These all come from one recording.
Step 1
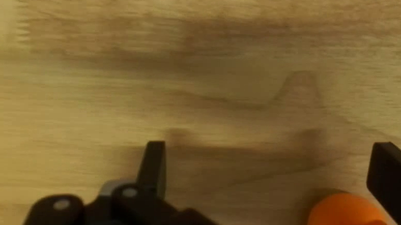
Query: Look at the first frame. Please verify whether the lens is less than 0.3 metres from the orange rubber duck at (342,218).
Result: Yes.
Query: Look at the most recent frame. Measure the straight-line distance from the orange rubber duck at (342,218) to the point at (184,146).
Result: 0.081 metres.
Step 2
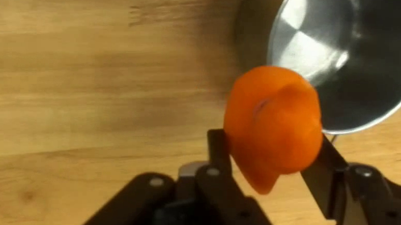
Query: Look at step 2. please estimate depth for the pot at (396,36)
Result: 0.217 metres.
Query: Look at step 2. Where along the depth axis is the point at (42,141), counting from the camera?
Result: 0.246 metres.
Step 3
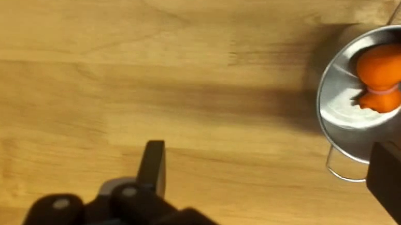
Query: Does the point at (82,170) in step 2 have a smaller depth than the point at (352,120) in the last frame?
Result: Yes.
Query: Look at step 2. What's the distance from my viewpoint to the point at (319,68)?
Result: 0.256 metres.
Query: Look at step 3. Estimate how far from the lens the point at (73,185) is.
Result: 0.378 metres.
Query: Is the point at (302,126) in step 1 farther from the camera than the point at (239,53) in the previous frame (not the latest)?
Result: No.
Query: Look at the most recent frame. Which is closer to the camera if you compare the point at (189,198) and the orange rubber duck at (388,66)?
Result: The orange rubber duck at (388,66).
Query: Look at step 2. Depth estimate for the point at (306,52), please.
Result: 0.251 metres.
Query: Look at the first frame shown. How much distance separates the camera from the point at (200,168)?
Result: 0.194 metres.
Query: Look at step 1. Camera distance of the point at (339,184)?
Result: 0.194 metres.
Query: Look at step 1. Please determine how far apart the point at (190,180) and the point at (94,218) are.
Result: 0.089 metres.
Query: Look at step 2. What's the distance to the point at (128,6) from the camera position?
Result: 0.229 metres.
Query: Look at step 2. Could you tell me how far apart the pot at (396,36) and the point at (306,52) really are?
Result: 0.054 metres.
